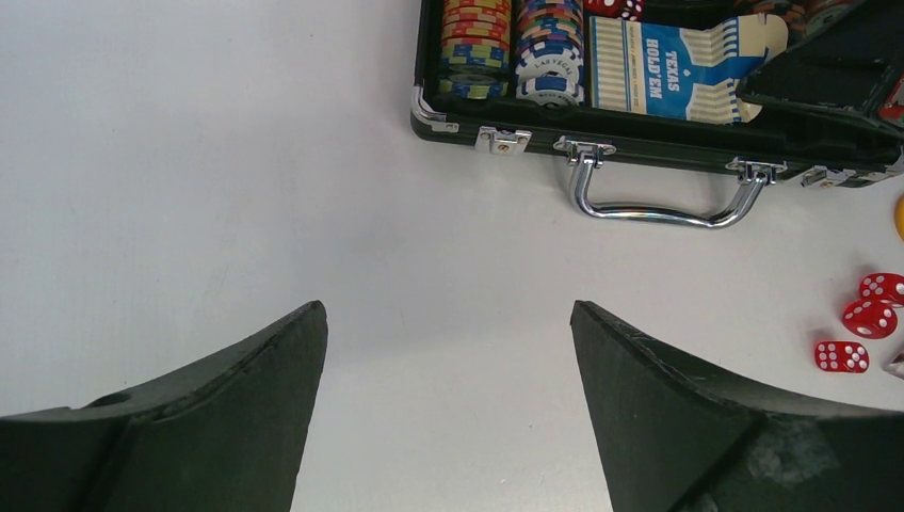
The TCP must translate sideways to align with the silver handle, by 7.6 cm right.
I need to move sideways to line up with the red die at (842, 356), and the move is 22.7 cm right.
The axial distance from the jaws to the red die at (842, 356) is 4.1 cm.
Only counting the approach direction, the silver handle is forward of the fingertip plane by 12.6 cm.
